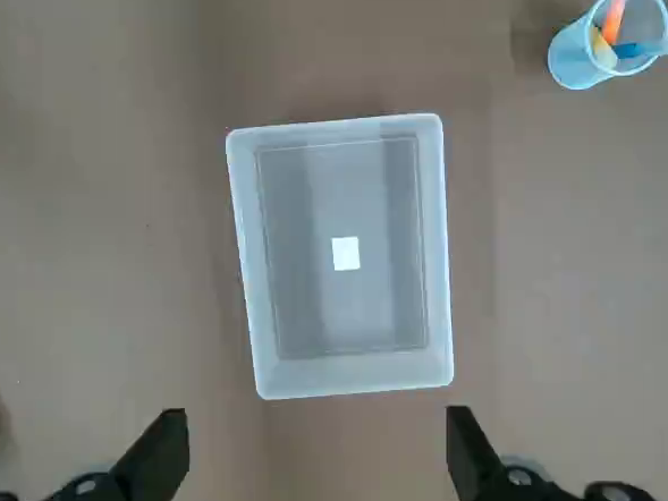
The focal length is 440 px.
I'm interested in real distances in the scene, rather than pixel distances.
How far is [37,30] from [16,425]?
56.2 cm

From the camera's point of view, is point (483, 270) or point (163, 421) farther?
point (483, 270)

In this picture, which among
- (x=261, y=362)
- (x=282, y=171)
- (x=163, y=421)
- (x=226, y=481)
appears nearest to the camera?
(x=163, y=421)

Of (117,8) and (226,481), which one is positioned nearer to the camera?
(117,8)

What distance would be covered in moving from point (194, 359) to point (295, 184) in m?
0.293

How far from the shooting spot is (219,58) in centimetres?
57.2

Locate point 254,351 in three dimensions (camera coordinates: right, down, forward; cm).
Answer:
(-9.5, 12.2, 52.8)

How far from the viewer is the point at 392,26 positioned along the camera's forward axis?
558 mm

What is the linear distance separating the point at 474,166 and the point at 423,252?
0.438 feet

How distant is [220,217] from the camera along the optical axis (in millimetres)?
604

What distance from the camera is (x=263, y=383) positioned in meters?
0.548

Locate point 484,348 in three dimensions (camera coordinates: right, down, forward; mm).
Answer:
(215, 140, 619)

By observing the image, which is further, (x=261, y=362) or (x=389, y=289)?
(x=389, y=289)

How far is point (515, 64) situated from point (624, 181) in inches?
8.51

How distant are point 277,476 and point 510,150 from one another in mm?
581

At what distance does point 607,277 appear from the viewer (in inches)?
23.53

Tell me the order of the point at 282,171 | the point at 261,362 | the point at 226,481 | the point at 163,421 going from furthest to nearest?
the point at 226,481
the point at 282,171
the point at 261,362
the point at 163,421

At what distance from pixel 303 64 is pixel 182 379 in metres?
0.472

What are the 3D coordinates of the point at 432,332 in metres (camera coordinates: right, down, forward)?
(0.136, 0.114, 0.603)

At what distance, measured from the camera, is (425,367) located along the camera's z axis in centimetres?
56.6

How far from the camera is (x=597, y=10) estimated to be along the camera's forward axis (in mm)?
490

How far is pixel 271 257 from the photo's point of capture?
0.611 m

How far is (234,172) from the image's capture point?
493mm
